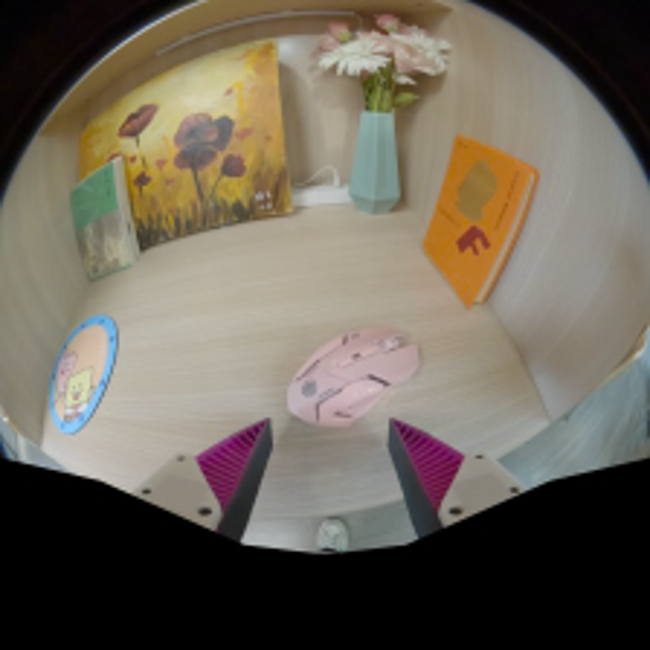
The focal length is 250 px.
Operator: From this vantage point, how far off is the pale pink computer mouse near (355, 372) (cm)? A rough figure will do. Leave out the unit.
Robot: 19
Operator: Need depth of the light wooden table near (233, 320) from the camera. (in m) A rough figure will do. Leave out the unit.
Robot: 0.28
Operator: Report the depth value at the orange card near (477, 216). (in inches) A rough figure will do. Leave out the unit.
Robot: 9
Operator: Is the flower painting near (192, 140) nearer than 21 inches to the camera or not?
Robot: Yep
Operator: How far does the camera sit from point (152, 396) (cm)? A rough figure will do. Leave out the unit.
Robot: 22
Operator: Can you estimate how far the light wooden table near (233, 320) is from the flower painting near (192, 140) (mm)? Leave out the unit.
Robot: 346
